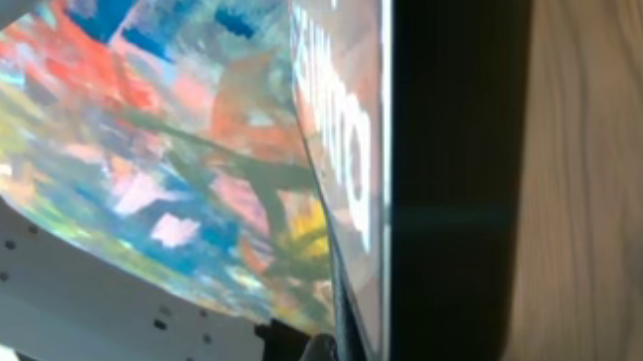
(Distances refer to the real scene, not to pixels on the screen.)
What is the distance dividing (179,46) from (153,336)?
2.225ft

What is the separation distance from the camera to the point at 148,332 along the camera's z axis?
1.207 ft

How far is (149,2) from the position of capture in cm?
90.9

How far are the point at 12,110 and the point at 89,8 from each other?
33.7cm

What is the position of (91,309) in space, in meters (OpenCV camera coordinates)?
(-0.126, 0.070, 0.358)

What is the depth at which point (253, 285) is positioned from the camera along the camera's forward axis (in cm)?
154.7

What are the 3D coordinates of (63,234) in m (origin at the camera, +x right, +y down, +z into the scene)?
(-0.586, 0.121, 1.481)

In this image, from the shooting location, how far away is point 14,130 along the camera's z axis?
1209 mm

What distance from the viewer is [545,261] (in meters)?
0.414

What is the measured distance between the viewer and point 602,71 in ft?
1.339

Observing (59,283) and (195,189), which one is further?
(195,189)

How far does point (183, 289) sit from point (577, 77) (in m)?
1.330

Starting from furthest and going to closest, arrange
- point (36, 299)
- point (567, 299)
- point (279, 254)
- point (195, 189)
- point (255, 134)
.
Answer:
1. point (279, 254)
2. point (195, 189)
3. point (255, 134)
4. point (567, 299)
5. point (36, 299)

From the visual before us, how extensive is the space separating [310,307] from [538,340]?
121.1 cm

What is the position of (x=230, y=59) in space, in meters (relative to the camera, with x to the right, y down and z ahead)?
(-0.139, -0.186, 0.974)

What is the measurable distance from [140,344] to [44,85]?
0.858 meters

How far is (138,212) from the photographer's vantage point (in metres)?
1.366

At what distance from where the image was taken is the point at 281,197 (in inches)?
48.76

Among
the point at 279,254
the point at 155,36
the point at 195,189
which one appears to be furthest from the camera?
the point at 279,254

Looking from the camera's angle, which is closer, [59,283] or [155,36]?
[59,283]

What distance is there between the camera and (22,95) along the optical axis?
1123 mm

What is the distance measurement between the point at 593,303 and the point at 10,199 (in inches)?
52.52

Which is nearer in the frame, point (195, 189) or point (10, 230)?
point (10, 230)
